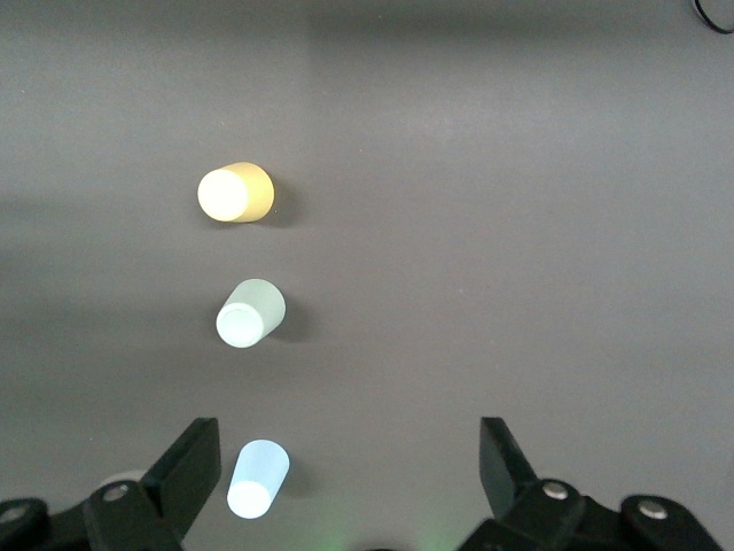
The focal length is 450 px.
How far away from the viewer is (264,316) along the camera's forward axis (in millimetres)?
528

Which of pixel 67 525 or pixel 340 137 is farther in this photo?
pixel 340 137

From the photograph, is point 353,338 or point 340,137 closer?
point 340,137

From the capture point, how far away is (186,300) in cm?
60.7

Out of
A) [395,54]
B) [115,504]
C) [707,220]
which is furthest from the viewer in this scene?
[707,220]

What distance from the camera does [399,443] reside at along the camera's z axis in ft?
2.150

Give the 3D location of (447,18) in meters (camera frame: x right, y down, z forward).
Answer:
(0.092, -0.306, 0.522)

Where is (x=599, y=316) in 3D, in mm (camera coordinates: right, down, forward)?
(315, 54, 607)

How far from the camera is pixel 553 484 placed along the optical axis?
4.25 inches

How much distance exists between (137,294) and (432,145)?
17.47 inches

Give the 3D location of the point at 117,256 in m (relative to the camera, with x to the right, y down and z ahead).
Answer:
(-0.340, -0.028, 0.593)

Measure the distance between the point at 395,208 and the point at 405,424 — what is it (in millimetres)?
313

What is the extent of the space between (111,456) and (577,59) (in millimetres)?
844

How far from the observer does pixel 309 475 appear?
0.669 m

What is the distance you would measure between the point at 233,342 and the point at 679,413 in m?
0.635

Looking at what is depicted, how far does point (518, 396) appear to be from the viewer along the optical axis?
2.086 ft

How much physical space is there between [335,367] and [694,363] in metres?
0.508

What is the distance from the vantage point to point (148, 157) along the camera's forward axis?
563 millimetres

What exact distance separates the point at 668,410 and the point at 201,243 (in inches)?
27.61

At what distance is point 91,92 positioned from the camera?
54.5cm

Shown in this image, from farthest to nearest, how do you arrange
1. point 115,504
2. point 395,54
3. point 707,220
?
point 707,220 > point 395,54 > point 115,504

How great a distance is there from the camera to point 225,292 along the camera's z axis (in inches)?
23.77
